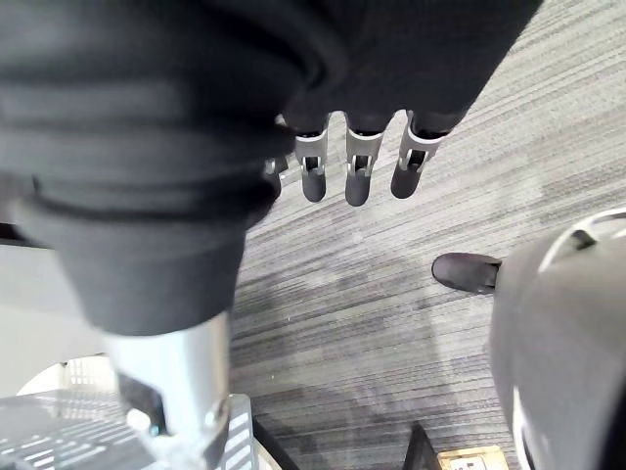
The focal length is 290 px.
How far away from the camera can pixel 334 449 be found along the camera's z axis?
2.021 feet

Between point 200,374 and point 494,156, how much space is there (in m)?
0.653

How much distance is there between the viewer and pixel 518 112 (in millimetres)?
553

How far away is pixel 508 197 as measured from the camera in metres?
0.547

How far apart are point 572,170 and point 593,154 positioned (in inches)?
1.63

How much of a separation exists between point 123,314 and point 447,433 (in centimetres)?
65.2

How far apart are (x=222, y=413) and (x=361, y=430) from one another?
0.607 metres

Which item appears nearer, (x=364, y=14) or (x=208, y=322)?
(x=364, y=14)

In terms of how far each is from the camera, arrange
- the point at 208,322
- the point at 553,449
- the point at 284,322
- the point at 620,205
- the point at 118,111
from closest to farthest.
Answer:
1. the point at 118,111
2. the point at 208,322
3. the point at 553,449
4. the point at 620,205
5. the point at 284,322

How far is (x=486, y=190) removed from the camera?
56.2 centimetres

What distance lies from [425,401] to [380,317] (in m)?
0.172

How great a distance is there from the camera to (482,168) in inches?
22.37

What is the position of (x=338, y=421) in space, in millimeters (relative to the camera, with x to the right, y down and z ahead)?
(71, 365, 617)

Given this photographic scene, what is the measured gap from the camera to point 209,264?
6.3 centimetres

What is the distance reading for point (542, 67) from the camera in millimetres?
546

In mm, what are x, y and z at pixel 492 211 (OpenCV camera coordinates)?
(351, -67, 555)

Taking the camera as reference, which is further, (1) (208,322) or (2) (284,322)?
(2) (284,322)

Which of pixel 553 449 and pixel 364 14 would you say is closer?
pixel 364 14

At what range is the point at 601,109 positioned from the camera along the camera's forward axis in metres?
0.504

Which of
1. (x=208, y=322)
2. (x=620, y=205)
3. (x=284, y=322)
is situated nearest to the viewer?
(x=208, y=322)

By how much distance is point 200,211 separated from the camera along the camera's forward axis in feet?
0.182

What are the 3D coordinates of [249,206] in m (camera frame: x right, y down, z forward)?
(-0.011, -0.008, 0.061)

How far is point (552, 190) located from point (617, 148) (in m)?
0.119
